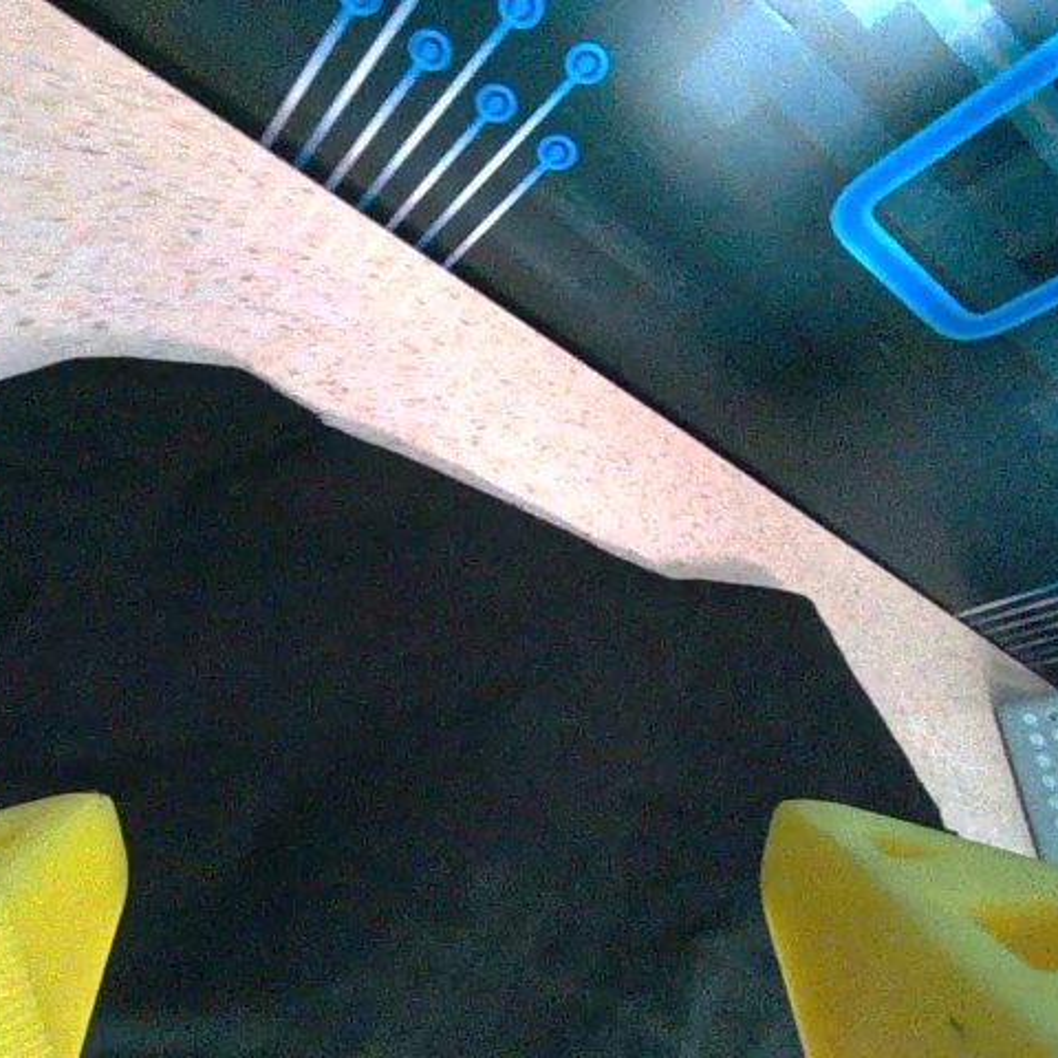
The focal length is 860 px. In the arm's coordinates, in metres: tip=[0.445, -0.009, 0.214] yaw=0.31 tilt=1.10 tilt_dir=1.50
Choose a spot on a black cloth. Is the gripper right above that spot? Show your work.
Black cloth: at (446, 770)
Spot straight below the gripper: (42, 919)
Offset right in the image ≈ 0.121 m
Offset up in the image ≈ 0.055 m
Image right, in the arm's axes = (cos(yaw), sin(yaw)) = (cos(0.31), sin(0.31)) = (0.952, 0.305)
Image up, in the arm's axes = (-sin(yaw), cos(yaw)) = (-0.305, 0.952)
Move = offset right × image right + offset up × image up = 0.121 × (0.952, 0.305) + 0.055 × (-0.305, 0.952) = (0.098, 0.089) m
Target = tip + move = (0.445, -0.009) + (0.098, 0.089) = (0.543, 0.080) m
Length of the move = √(0.098² + 0.089²) = 0.132 m
Lined up (within 0.02 m)? 0.132 ≥ 0.02, so no
